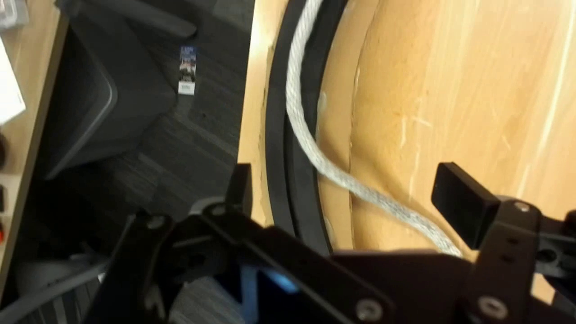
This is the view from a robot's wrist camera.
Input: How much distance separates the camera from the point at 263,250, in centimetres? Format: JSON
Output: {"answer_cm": 8.6}
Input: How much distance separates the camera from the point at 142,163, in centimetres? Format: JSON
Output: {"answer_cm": 163.7}
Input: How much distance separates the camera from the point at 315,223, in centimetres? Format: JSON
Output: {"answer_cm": 43.4}
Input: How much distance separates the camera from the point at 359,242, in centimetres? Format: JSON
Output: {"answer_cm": 48.0}
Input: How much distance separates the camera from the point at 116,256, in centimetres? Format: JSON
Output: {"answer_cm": 9.0}
